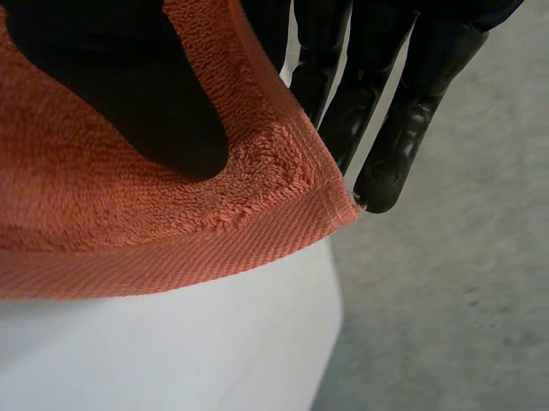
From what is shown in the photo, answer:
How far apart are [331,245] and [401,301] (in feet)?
0.49

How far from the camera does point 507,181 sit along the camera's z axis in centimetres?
47.4

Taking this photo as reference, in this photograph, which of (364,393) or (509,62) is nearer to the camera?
(509,62)

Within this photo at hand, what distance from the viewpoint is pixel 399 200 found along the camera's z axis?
0.54 metres

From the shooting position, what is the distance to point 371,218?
559mm

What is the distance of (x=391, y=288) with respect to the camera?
1.864ft

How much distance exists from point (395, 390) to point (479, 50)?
568mm

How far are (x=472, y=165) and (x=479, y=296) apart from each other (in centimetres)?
20.4

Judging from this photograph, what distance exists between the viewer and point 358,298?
0.59m

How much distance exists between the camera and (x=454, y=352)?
0.55 metres

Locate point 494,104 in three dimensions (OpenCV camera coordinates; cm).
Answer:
(30.8, -13.5, 46.2)

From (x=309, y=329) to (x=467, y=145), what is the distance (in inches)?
13.55

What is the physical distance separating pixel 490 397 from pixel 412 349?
0.437 feet

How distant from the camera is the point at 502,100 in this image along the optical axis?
458mm

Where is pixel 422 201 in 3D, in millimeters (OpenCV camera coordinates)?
(234, -2, 523)

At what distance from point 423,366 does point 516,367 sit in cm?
13.4

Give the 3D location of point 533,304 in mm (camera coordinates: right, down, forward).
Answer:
(385, 150, 492)

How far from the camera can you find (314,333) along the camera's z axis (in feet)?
1.55

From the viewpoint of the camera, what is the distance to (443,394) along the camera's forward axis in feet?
1.87
